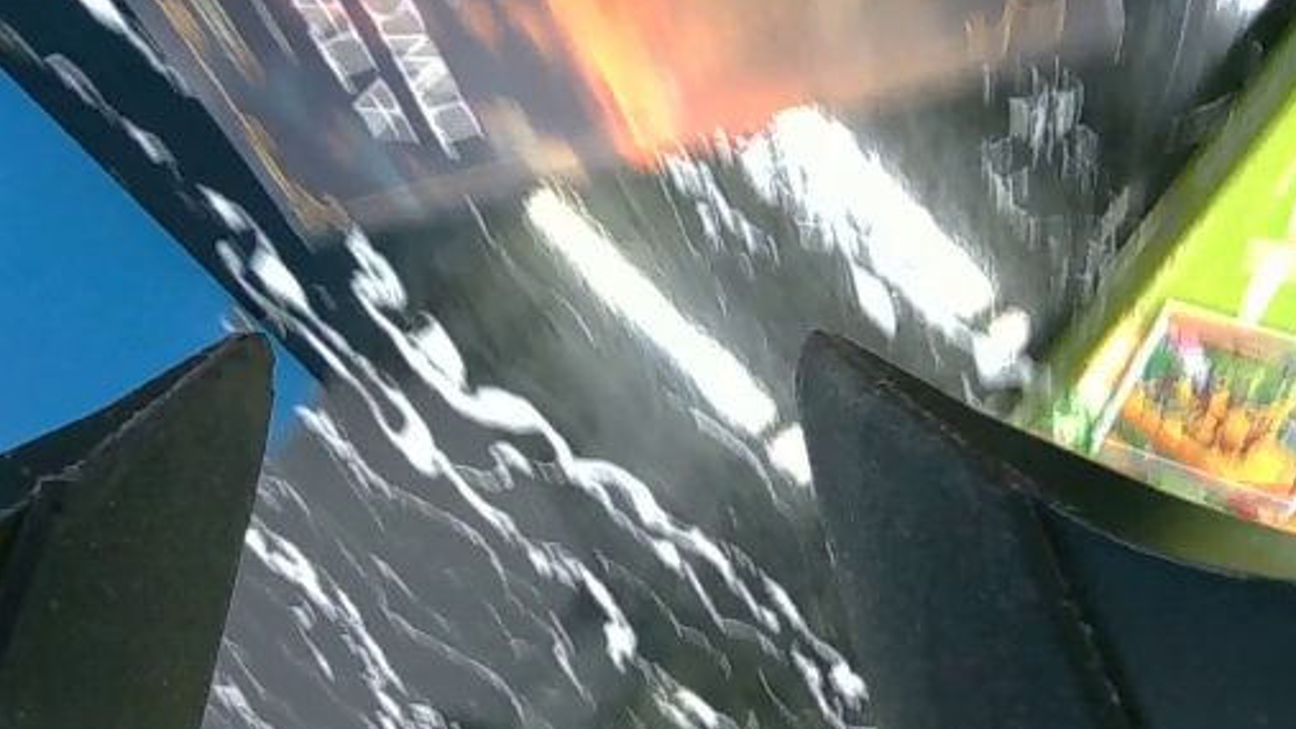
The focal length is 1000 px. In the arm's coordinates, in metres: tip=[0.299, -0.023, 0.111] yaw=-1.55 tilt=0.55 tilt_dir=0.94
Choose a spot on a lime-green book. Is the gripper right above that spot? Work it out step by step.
Lime-green book: pixel (1200, 379)
Going straight down, the gripper lands at: (705, 130)
Error right in the picture ≈ 0.102 m
Error up in the picture ≈ -0.032 m
Picture right, in the arm's axes = (cos(yaw), sin(yaw)) = (cos(-1.55), sin(-1.55)) = (0.021, -1.000)
Picture up, in the arm's axes = (-sin(yaw), cos(yaw)) = (1.000, 0.021)
Move = error right * picture right + error up * picture up = 0.102 * (0.021, -1.000) + (-0.032) * (1.000, 0.021) = (-0.030, -0.103) m
Goal = tip + move = (0.299, -0.023) + (-0.030, -0.103) = (0.269, -0.126) m
Distance to move = sqrt((-0.030)^2 + (-0.103)^2) = 0.107 m
Lined up (within 0.02 m)? 0.107 >= 0.02, so no
